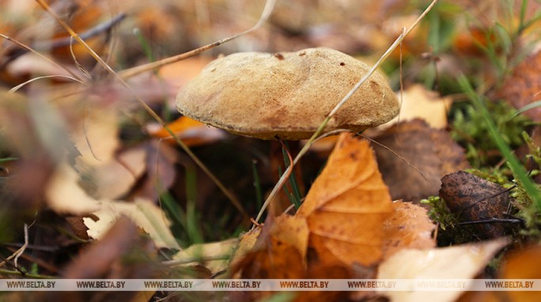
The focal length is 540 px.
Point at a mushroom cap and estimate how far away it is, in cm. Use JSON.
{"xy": [287, 93], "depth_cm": 17.9}
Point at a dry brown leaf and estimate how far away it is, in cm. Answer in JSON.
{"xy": [347, 206], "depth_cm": 15.7}
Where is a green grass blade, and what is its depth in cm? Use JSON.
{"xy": [502, 143], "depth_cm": 16.0}
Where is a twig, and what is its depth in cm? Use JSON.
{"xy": [82, 35], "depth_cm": 29.3}
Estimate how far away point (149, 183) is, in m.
0.254
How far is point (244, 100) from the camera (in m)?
0.177
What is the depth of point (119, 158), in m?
0.260
